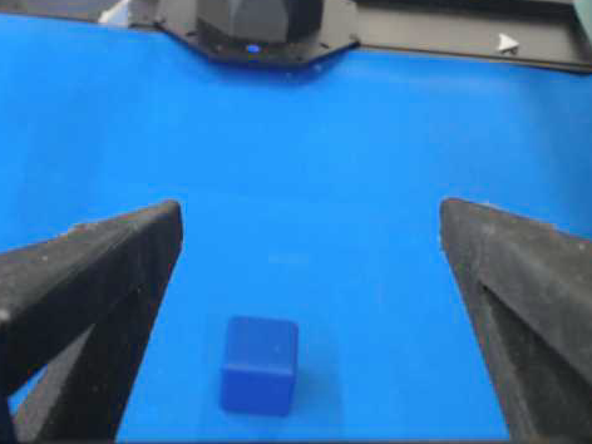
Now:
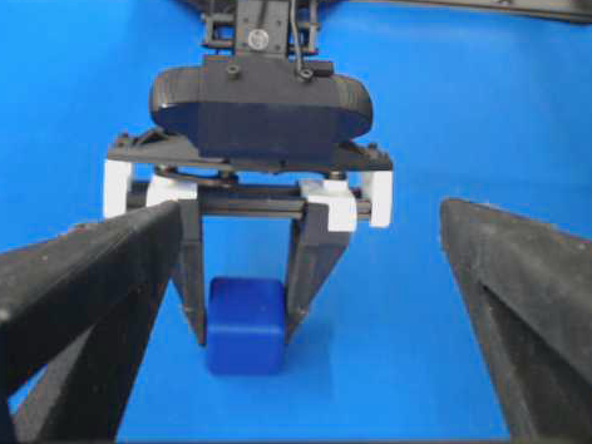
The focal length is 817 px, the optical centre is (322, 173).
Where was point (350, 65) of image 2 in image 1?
[357, 113]
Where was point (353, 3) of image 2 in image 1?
[360, 52]
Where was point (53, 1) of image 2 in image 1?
[70, 49]
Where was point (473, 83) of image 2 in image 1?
[477, 131]
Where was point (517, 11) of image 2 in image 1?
[519, 62]
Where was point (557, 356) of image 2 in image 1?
on the gripper
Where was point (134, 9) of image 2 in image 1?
[148, 57]
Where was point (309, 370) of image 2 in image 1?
[316, 410]
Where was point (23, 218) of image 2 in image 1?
hidden
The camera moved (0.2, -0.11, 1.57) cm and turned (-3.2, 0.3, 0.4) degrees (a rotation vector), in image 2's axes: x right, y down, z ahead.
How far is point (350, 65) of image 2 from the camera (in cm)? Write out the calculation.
Same point in image 1: (357, 113)
Lens distortion: small
Without the rotation = (357, 113) rotated by (3.2, -0.3, -0.4) degrees = (352, 67)
Parallax in x = 352 - 350 = 2 px, too small to triangulate
Depth by eye: about 69.1 cm
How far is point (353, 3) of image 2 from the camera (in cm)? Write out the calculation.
Same point in image 1: (360, 52)
Lens distortion: small
Without the rotation = (360, 52) rotated by (3.2, -0.3, -0.4) degrees = (355, 5)
Parallax in x = 355 - 353 = 2 px, too small to triangulate
Depth by eye: about 76.5 cm
